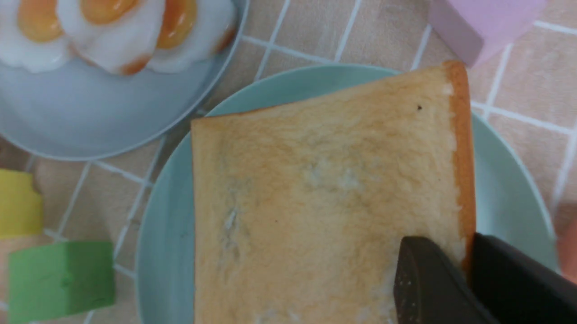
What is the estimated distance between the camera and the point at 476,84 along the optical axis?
0.202m

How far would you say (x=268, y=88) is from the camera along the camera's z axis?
20.8 centimetres

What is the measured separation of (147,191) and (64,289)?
64mm

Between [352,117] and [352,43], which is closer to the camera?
[352,117]

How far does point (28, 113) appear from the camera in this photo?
0.832 feet

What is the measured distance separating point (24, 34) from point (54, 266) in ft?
0.517

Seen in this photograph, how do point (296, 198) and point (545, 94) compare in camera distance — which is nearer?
point (296, 198)

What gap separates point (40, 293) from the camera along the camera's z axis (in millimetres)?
197

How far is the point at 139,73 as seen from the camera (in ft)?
0.797

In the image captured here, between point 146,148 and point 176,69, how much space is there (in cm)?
4.9

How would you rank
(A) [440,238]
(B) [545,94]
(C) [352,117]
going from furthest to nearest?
(B) [545,94] > (C) [352,117] > (A) [440,238]

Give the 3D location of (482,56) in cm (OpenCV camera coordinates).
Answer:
(8.9, -5.2, 19.1)

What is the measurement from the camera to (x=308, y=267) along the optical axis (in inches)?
5.34

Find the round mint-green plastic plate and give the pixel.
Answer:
(509, 180)

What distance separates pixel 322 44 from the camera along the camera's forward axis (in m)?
0.225

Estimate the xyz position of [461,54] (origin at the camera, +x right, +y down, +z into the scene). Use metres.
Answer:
(0.083, -0.056, 0.201)

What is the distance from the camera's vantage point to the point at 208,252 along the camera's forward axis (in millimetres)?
169

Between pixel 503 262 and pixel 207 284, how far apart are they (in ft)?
0.368
